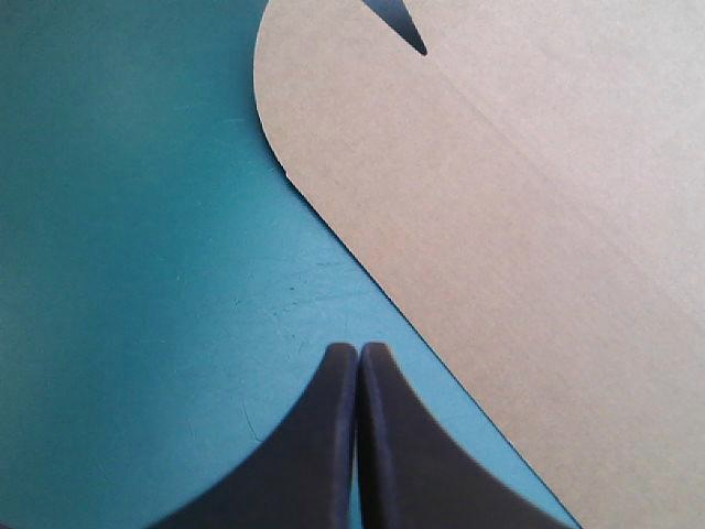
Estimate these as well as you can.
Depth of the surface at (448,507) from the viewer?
Its depth is about 6.3 centimeters.
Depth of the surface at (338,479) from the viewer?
Its depth is about 7.0 centimeters.
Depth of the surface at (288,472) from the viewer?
Its depth is about 7.1 centimeters.
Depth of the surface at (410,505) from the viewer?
Its depth is about 6.4 centimeters.
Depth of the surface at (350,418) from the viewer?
Its depth is about 9.1 centimeters.
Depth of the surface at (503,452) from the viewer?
Its depth is about 25.5 centimeters.
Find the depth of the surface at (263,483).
Estimated at 6.8 centimeters.
